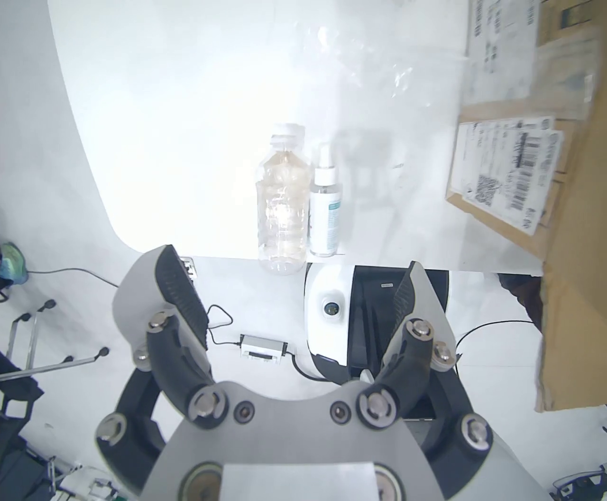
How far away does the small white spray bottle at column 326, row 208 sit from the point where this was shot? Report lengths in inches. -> About 11.0in
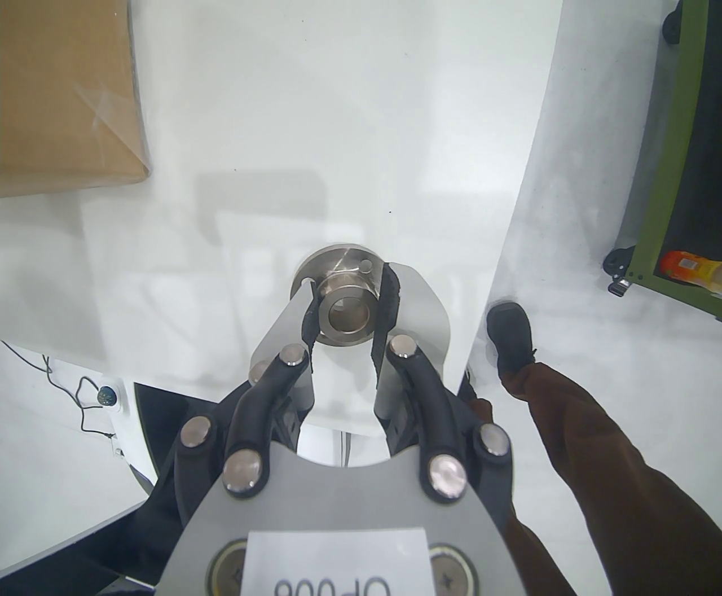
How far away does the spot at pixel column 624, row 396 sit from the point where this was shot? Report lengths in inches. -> About 30.6in
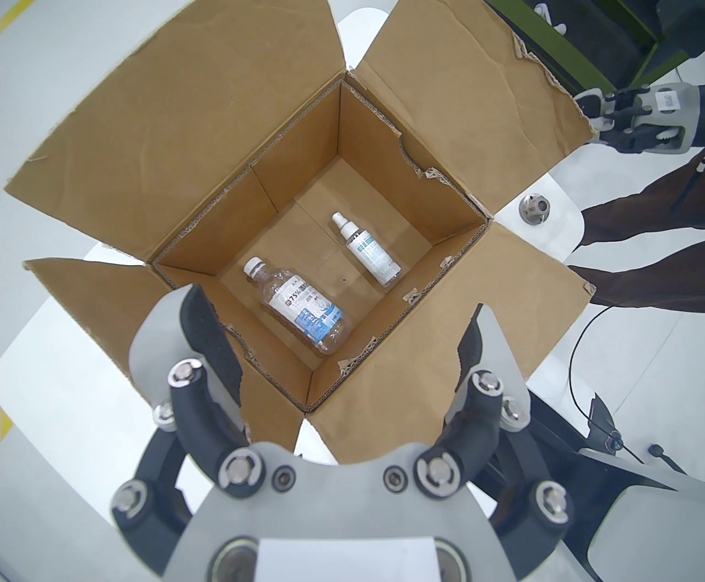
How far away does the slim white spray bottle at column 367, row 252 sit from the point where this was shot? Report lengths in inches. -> About 15.8in
